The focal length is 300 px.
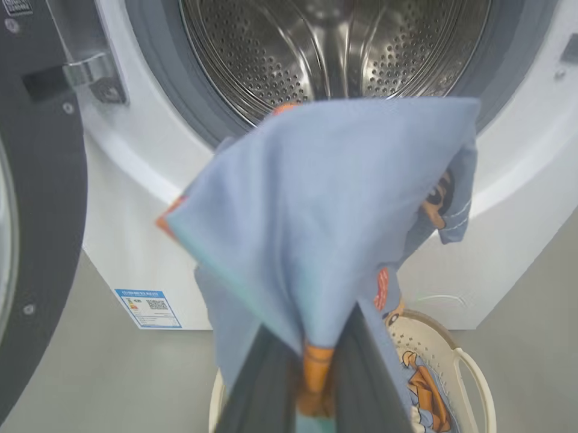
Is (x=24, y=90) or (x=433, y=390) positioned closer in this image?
(x=24, y=90)

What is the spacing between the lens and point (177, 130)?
0.976ft

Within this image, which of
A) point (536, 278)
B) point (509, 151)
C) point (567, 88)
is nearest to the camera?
point (567, 88)

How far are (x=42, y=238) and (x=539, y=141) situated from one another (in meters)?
0.442

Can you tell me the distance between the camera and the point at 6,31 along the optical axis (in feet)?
0.615

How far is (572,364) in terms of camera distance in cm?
45.0

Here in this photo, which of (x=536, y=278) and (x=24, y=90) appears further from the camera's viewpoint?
(x=536, y=278)

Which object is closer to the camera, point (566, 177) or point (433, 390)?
point (566, 177)

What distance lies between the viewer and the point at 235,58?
22.74 inches

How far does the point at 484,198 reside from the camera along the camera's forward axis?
31.0 cm

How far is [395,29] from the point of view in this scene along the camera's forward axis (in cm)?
52.4

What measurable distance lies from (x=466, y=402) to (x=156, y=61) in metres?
0.475

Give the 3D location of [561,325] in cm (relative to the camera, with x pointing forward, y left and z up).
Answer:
(51.0, -54.5, -21.7)

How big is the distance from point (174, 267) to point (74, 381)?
27.4 centimetres

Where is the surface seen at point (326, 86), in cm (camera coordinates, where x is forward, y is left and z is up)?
(58.5, -7.5, 25.5)

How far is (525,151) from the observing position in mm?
278

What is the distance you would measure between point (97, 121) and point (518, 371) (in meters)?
0.692

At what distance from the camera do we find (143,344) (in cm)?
51.4

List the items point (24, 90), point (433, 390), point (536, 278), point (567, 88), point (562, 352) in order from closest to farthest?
point (24, 90), point (567, 88), point (433, 390), point (562, 352), point (536, 278)

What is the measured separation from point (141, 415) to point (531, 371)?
2.088 feet

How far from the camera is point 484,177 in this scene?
30.5cm

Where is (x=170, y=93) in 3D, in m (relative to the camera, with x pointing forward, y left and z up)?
(0.275, 0.103, 0.108)

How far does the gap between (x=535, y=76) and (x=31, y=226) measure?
41.8cm
